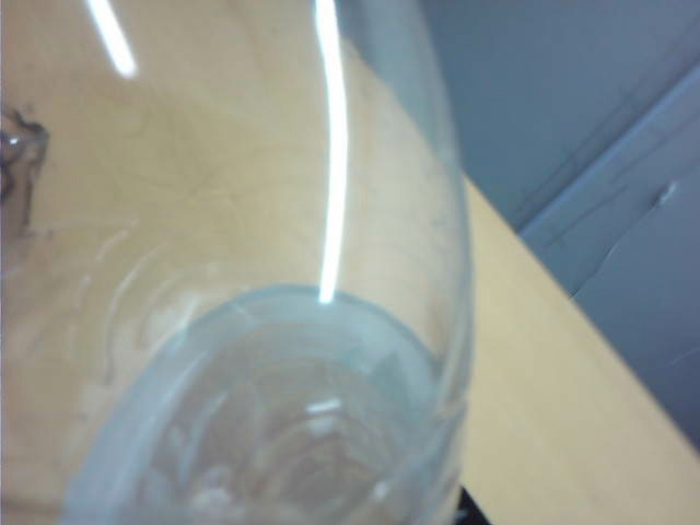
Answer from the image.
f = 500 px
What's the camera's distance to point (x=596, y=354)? Approximately 499 millimetres
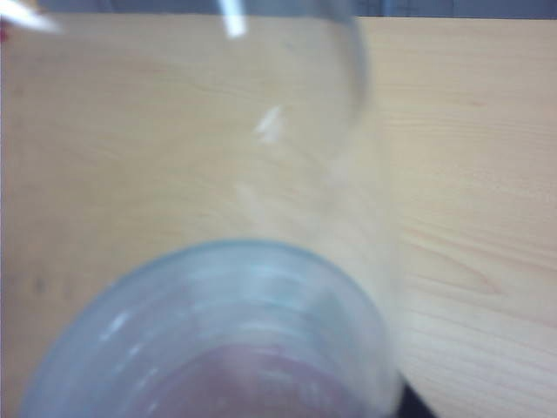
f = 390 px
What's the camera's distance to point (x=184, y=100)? Approximately 437 millimetres
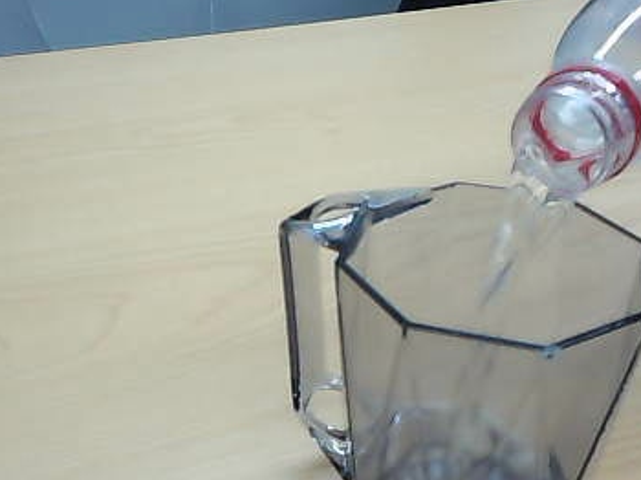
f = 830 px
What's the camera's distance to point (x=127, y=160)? Approximately 507 millimetres
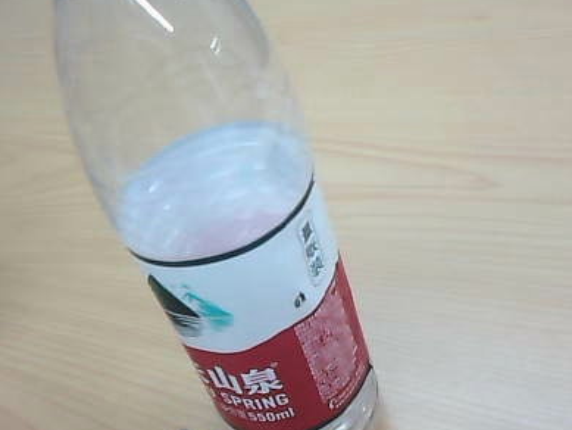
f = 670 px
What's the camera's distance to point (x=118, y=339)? Approximately 345 millimetres
